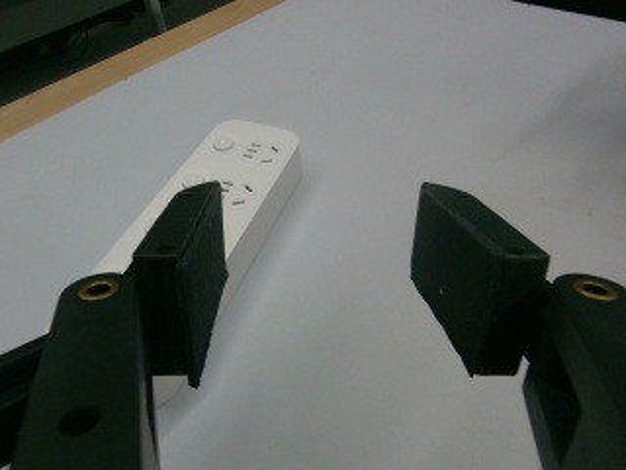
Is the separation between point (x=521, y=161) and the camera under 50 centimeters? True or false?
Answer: True.
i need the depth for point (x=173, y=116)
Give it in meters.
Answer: It's about 0.380 meters away.
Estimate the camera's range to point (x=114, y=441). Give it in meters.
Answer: Its depth is about 0.047 meters.
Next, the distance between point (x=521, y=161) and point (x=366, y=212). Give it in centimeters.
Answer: Somewhere around 13.0 centimeters.
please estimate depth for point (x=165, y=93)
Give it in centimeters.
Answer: Roughly 40.7 centimeters.
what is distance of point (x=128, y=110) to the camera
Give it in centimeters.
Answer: Somewhere near 39.0 centimeters.
